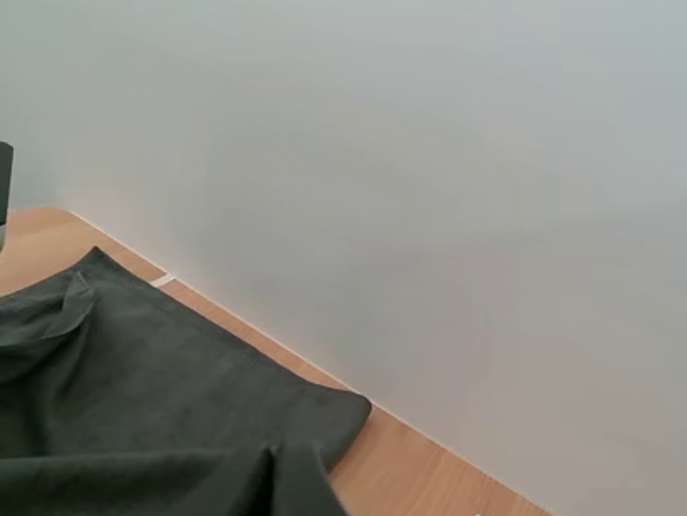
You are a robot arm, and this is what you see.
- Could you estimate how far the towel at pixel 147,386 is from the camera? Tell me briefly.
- Depth: 61.1 centimeters.
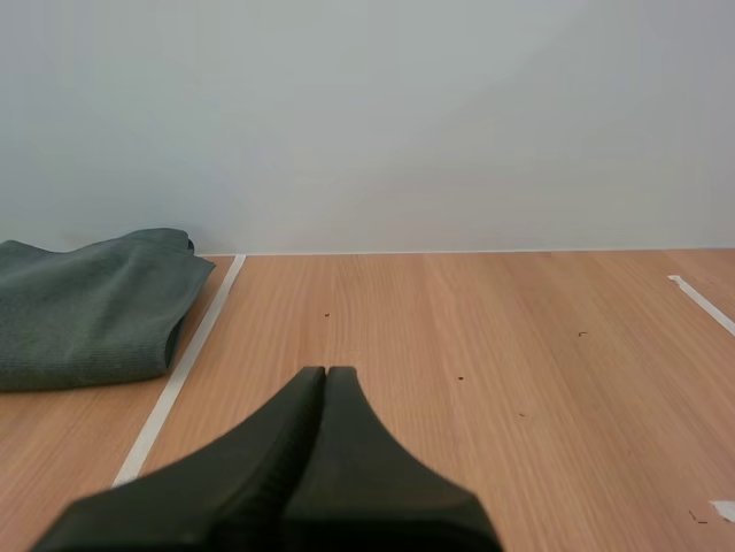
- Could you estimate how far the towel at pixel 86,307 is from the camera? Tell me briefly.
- Depth: 33.8 centimeters.
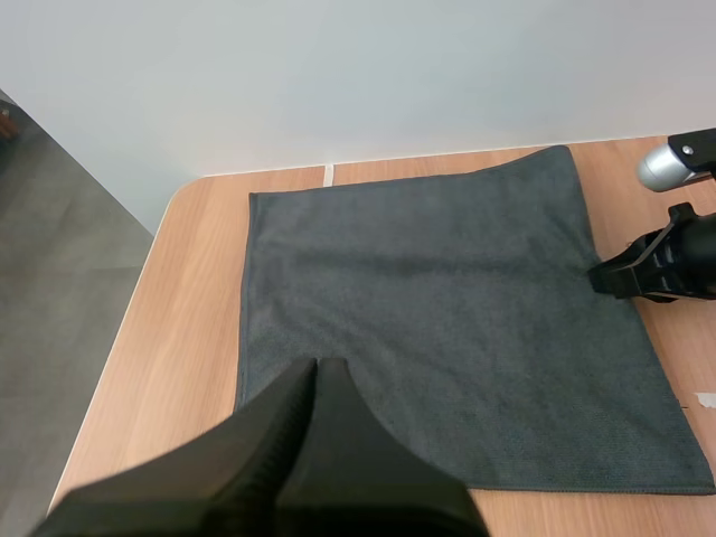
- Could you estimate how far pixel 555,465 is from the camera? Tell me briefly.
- Depth: 33.0 centimeters.
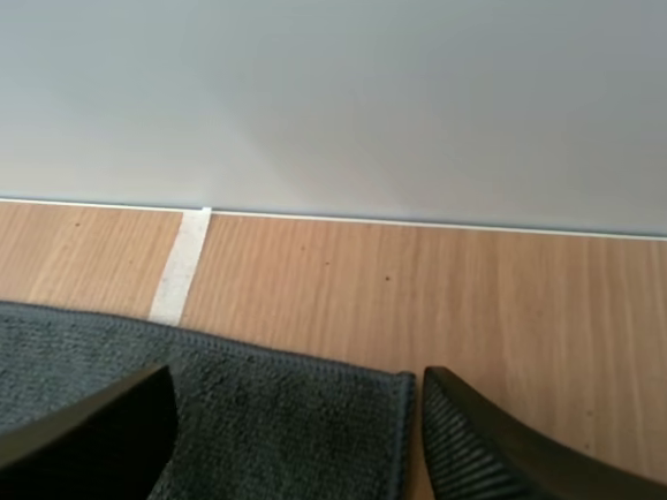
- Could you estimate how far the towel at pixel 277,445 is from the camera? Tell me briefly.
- Depth: 12.6 centimeters.
